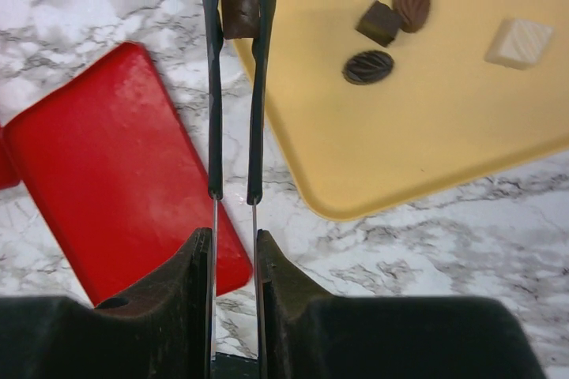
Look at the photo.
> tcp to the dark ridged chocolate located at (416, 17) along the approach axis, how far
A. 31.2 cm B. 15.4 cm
B
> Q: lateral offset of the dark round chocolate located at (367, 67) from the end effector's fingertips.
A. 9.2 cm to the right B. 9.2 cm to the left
A
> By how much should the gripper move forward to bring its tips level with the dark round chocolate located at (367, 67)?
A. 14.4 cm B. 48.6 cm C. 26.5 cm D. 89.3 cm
A
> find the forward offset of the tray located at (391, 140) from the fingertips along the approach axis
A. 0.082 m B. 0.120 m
B
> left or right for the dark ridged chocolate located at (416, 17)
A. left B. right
B
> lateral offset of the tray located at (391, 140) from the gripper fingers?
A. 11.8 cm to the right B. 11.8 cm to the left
A
